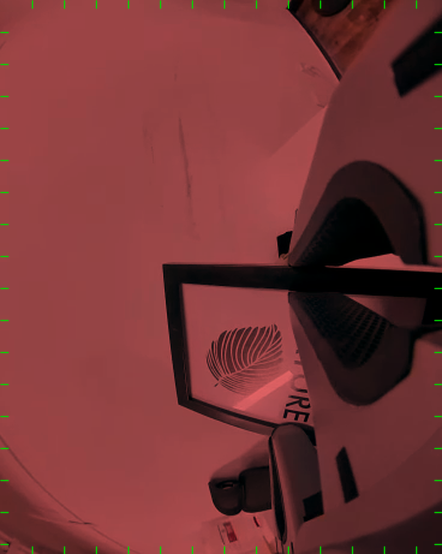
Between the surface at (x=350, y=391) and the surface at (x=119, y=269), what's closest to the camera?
surface at (x=350, y=391)
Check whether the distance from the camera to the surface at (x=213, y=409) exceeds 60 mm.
Yes.
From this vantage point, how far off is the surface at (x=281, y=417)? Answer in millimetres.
132
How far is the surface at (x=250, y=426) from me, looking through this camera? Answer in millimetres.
137
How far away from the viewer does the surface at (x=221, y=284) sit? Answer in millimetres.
128
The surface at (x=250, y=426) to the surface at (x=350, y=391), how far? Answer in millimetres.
132
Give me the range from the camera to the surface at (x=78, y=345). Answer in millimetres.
439
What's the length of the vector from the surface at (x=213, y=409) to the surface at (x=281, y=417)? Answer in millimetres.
61
